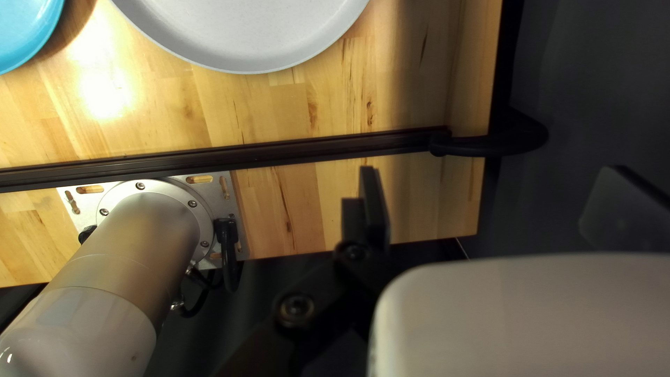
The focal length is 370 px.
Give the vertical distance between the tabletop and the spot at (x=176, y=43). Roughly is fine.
0.02 m

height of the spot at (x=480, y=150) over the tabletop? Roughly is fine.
0.05 m

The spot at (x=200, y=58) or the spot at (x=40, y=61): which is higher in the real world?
The spot at (x=200, y=58)

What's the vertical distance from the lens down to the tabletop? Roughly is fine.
0.37 m

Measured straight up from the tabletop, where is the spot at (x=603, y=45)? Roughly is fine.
0.02 m

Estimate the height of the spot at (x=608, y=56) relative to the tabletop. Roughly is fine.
0.03 m

